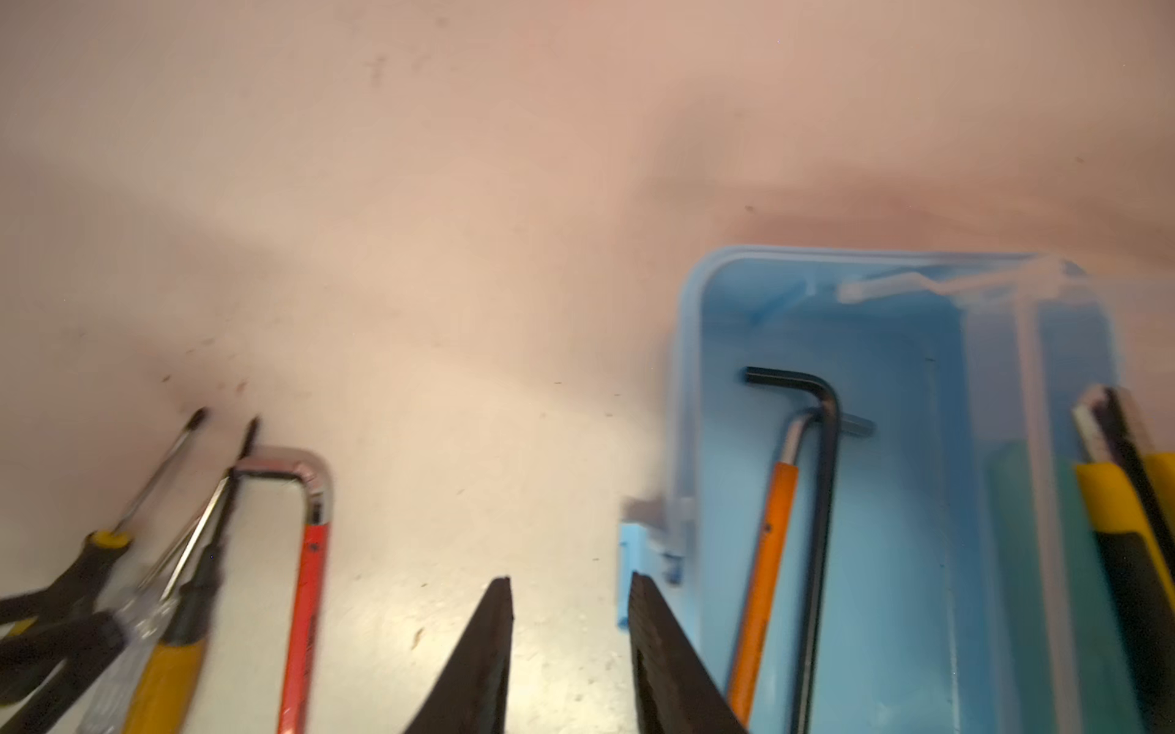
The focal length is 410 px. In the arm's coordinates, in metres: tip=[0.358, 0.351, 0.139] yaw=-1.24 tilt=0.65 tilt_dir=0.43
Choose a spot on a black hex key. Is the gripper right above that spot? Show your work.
Black hex key: at (820, 540)
Where the gripper would land: (577, 511)
Error right in the image: about 0.122 m
Error up in the image: about -0.012 m
Image right, in the arm's axes = (cos(yaw), sin(yaw)) = (cos(-1.24), sin(-1.24)) = (0.325, -0.946)
Image up, in the arm's axes = (-sin(yaw), cos(yaw)) = (0.946, 0.325)
Move = error right * image right + error up * image up = 0.122 * (0.325, -0.946) + (-0.012) * (0.946, 0.325) = (0.028, -0.119) m
Goal = tip + move = (0.358, 0.351) + (0.028, -0.119) = (0.386, 0.232) m
Distance to move = sqrt(0.028^2 + (-0.119)^2) = 0.122 m
Lined up (within 0.02 m)? 0.122 >= 0.02, so no
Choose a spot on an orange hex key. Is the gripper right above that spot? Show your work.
Orange hex key: at (764, 572)
Where the gripper would land: (577, 511)
Error right in the image: about 0.093 m
Error up in the image: about -0.027 m
Image right, in the arm's axes = (cos(yaw), sin(yaw)) = (cos(-1.24), sin(-1.24)) = (0.325, -0.946)
Image up, in the arm's axes = (-sin(yaw), cos(yaw)) = (0.946, 0.325)
Move = error right * image right + error up * image up = 0.093 * (0.325, -0.946) + (-0.027) * (0.946, 0.325) = (0.005, -0.097) m
Goal = tip + move = (0.358, 0.351) + (0.005, -0.097) = (0.363, 0.254) m
Distance to move = sqrt(0.005^2 + (-0.097)^2) = 0.097 m
Lined up (within 0.02 m)? 0.097 >= 0.02, so no
